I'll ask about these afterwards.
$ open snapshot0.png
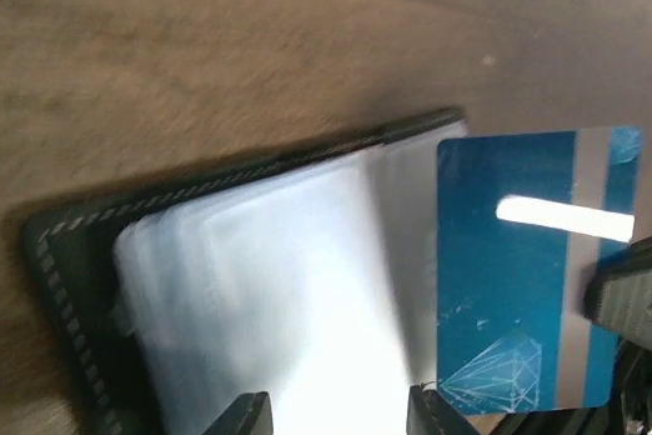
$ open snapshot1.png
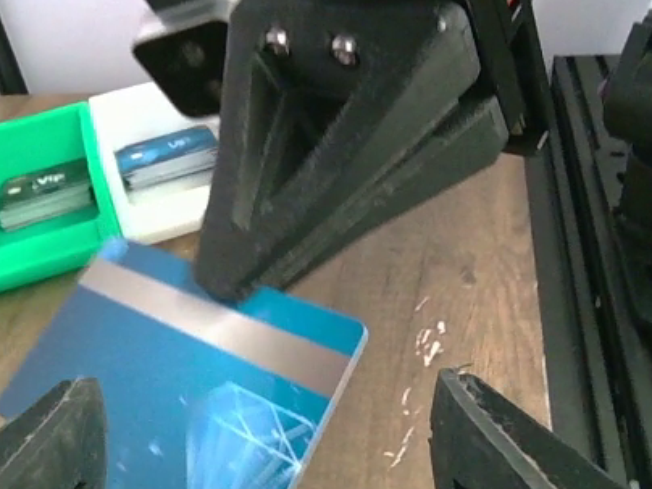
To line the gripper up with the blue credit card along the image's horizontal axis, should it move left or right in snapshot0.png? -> right
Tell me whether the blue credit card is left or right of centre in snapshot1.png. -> left
